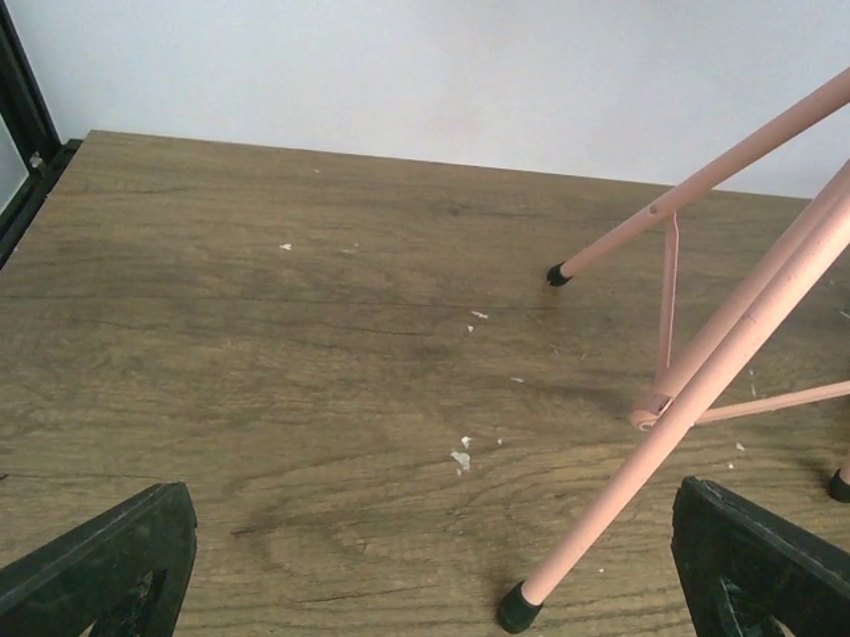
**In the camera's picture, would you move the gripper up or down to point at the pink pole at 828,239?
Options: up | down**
up

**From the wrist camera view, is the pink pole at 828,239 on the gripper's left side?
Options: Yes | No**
No

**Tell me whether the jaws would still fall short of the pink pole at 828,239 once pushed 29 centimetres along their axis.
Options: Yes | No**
No

